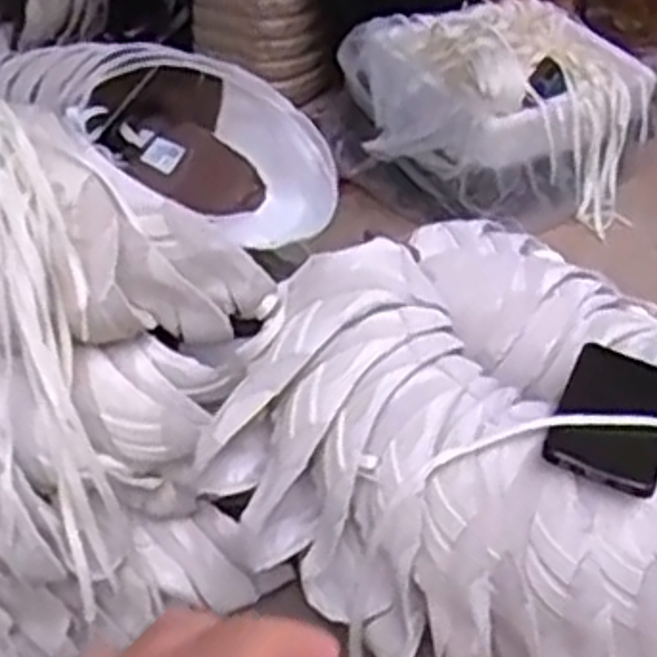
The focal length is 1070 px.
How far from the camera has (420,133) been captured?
1.249 m

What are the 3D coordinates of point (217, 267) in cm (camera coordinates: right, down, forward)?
(-7.8, -4.4, 76.8)

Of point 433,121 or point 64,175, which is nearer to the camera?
point 64,175

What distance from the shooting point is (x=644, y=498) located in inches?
25.69

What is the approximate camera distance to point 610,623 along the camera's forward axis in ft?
2.182

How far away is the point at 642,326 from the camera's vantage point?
2.764ft

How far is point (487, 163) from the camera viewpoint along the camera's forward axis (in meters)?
1.236

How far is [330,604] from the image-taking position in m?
0.724

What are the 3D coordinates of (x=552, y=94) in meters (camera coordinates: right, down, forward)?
(0.272, -0.284, 1.280)

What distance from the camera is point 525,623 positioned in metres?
0.674

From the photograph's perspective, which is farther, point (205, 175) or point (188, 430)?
point (205, 175)

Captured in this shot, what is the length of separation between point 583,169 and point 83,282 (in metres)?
0.808

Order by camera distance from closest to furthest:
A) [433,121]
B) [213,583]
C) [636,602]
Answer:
1. [636,602]
2. [213,583]
3. [433,121]

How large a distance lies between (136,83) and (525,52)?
60.8cm

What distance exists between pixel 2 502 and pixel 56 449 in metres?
0.046

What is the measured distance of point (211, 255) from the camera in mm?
763

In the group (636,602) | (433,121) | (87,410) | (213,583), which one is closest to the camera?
(636,602)

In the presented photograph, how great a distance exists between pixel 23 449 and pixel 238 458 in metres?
0.146

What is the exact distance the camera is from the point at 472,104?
122.5 cm

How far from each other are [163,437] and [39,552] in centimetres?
10.7

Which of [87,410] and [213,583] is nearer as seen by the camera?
[87,410]

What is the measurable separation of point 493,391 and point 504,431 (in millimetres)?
51

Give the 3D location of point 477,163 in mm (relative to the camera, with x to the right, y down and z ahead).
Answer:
(173, -191, 1230)
